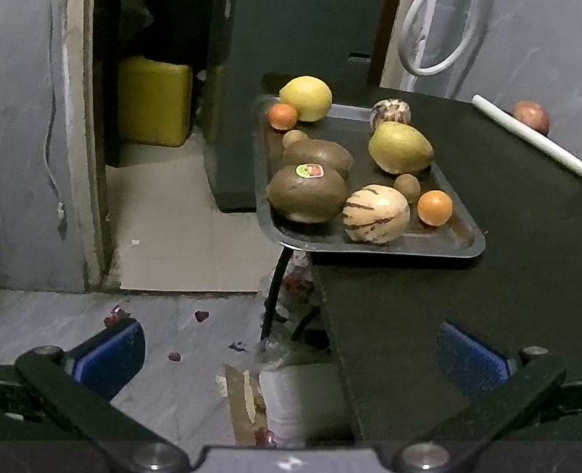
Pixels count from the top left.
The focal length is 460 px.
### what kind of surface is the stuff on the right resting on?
a dark tabletop

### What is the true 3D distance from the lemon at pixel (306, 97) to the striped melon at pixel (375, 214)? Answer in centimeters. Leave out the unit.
23.2

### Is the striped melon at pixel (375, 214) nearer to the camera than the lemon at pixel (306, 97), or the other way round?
striped melon

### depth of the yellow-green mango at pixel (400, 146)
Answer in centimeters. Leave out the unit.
45.3

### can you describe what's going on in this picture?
a tray of assorted fruit sits at the edge of a dark table, with a white rod and a reddish round thing farther back. to the left there's a grey floor with some debris on it and a doorway with a yellow container beyond. blue-padded gripper fingers show at the bottom corners.

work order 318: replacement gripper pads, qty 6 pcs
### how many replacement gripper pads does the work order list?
6 pcs

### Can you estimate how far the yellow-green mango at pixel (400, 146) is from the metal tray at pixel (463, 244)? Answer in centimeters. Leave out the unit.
12.3

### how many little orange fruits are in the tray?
two

